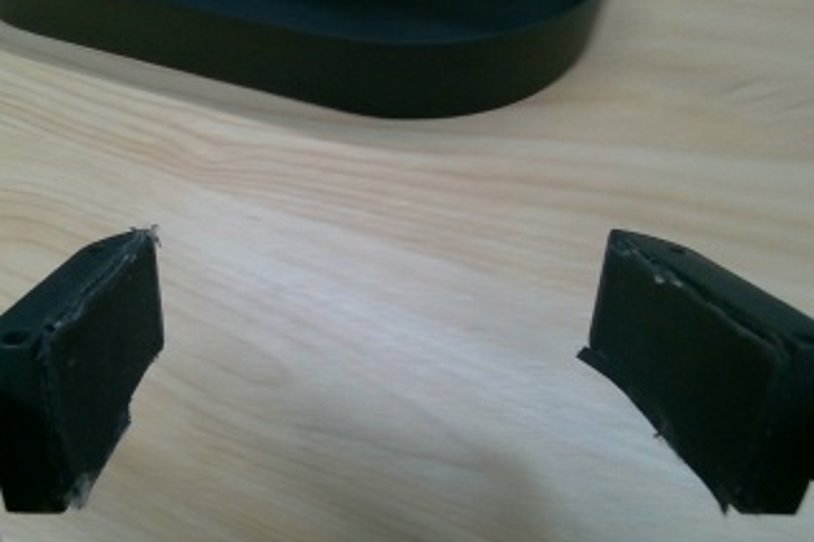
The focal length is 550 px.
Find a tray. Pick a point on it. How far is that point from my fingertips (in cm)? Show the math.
Where the fingertips would meet: at (375, 271), depth ≈ 11.2 cm
Tray: at (303, 66), depth ≈ 18.2 cm
Forward = object depth - fingertip depth = 18.2 - 11.2 = 7.0 cm
Right of the fingertips ≈ -1.8 cm
Down from the fingertips ≈ -6.4 cm
Total distance = sqrt(forward^2 + right^2 + down^2) = sqrt(7.0^2 + (-1.8)^2 + (-6.4)^2) = 9.7 cm
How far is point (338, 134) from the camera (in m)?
0.185
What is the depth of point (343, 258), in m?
0.154
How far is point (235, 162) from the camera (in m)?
0.180
